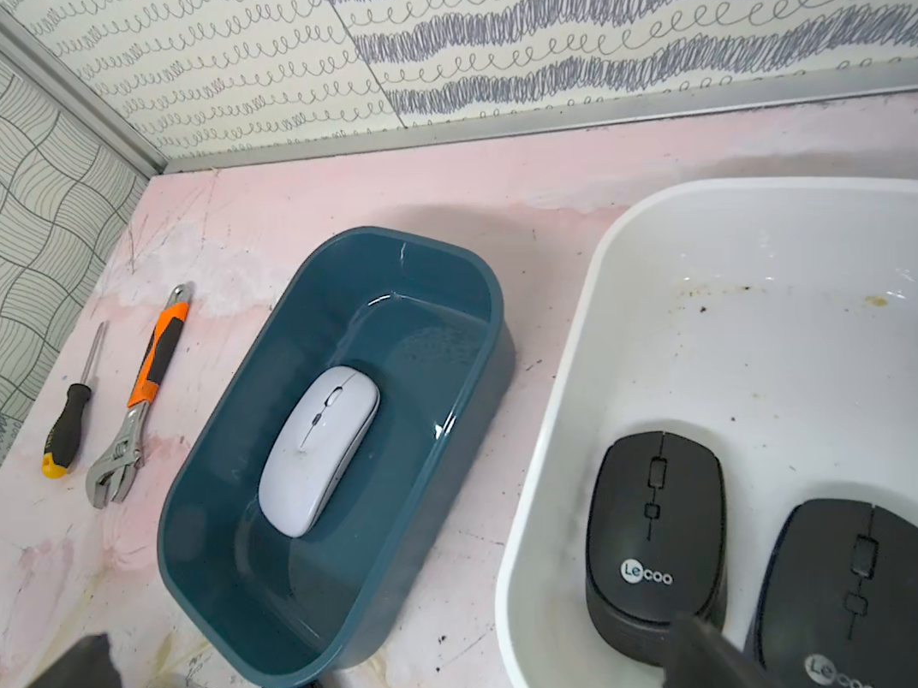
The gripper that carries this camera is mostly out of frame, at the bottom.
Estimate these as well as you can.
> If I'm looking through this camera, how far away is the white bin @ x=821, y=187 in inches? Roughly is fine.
10 in
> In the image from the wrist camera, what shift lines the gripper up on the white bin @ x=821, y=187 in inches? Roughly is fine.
right 8 in, up 1 in
